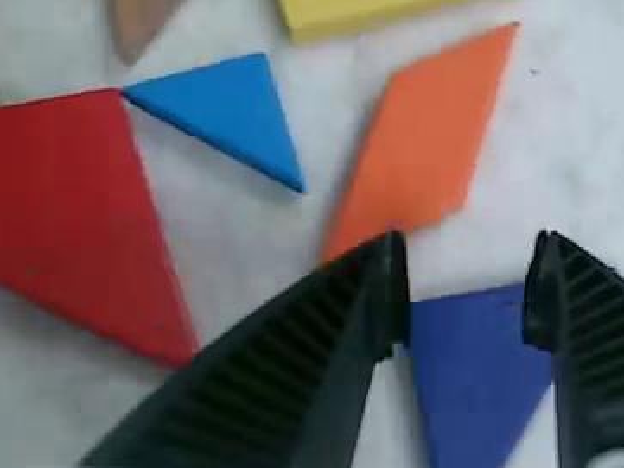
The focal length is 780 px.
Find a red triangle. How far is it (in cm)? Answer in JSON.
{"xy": [28, 196], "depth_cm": 16.7}
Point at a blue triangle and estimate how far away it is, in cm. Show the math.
Position in the image: (223, 102)
Edge pixels: (211, 146), (260, 54)
Size in the image = sqrt((260 - 211)^2 + (146 - 54)^2) = 104 px
True size ≈ 2.5 cm
Distance = focal length * true size / size in the image = 780 * 2.5 / 104 = 18.8 cm
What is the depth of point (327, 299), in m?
0.114
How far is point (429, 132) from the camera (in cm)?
18.5
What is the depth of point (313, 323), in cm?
10.8
